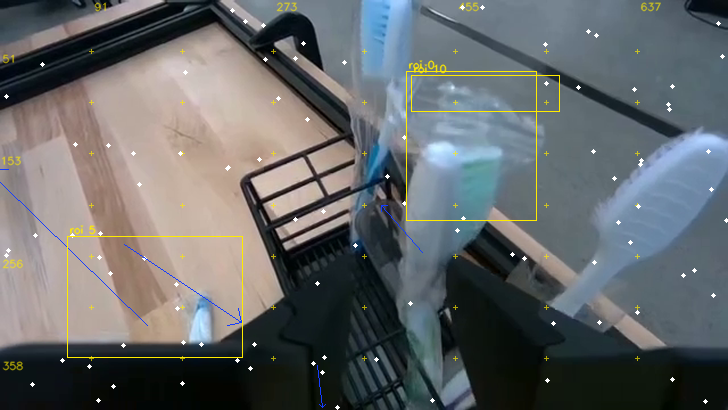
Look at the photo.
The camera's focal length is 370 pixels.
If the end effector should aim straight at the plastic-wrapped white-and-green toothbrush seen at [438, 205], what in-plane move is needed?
9 millimetres right, then 22 millimetres up
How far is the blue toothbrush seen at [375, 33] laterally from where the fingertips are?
7 millimetres left
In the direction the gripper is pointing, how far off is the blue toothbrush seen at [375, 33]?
Approx. 40 millimetres
